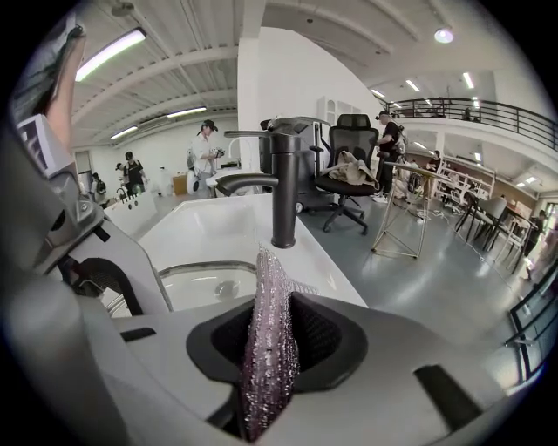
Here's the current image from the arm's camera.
The spot at pixel [369, 216] lies at roughly 1.43 meters from the camera.
The actual distance between the spot at pixel [293, 216] and the spot at pixel [328, 136] is close to 1.51 meters.
The actual distance between the spot at pixel [241, 152] and the spot at pixel [194, 115] is close to 2.94 meters.
Of the spot at pixel [328, 136] and the spot at pixel [194, 115], nearest the camera position is the spot at pixel [328, 136].
Between the spot at pixel [241, 152] and the spot at pixel [185, 125], the lens is nearest to the spot at pixel [241, 152].
